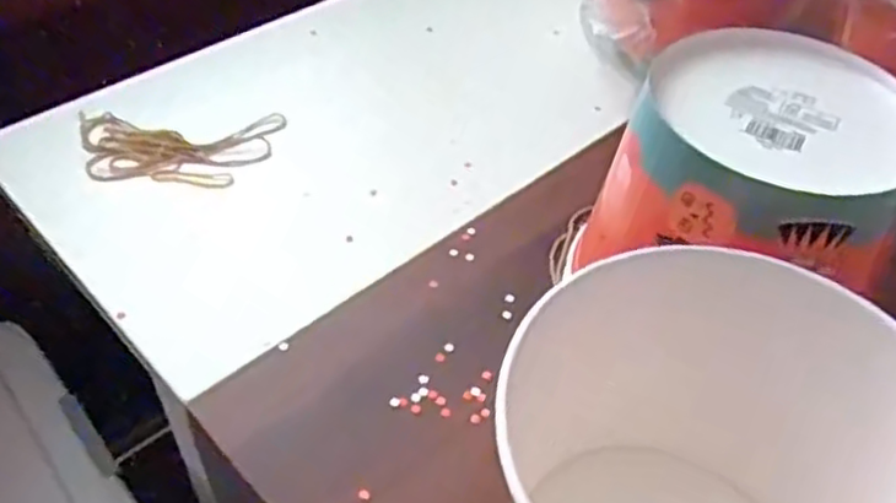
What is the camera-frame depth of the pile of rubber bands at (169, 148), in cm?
56.1
